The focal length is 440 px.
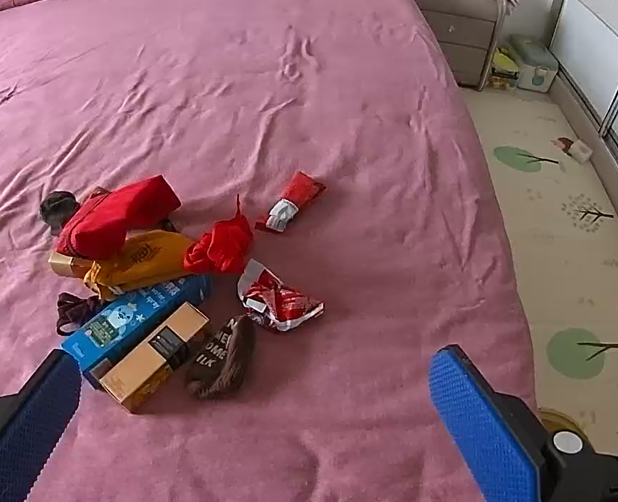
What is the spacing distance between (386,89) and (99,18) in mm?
824

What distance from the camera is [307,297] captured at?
0.476m

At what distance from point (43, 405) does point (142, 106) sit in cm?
72.7

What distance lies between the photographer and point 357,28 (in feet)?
3.030

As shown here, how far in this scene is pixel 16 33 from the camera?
0.969m

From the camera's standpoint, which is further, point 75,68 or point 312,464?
point 75,68

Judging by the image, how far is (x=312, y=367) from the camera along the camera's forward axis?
0.444 m

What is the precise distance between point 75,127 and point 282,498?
2.210ft

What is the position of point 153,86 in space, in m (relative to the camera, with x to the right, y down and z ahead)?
(-0.290, -0.312, 0.748)

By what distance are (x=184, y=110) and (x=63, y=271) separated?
356 mm

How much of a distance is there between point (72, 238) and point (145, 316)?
0.109 metres

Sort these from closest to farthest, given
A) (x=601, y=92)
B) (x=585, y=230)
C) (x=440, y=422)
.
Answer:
(x=440, y=422), (x=585, y=230), (x=601, y=92)

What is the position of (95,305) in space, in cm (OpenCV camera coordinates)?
(-24.2, 6.5, 45.5)

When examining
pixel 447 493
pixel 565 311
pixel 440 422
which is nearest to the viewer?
pixel 447 493

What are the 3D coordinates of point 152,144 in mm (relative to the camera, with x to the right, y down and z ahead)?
(-244, -168, 642)

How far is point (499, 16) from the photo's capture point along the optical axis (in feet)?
4.781

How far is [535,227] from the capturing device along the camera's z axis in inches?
50.43

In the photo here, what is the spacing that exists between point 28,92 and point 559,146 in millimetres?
1829

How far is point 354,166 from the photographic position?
0.627m

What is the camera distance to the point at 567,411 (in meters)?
0.928

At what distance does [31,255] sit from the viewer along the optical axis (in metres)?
0.507

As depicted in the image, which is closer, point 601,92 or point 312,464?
point 312,464

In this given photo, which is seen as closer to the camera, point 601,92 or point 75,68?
point 75,68
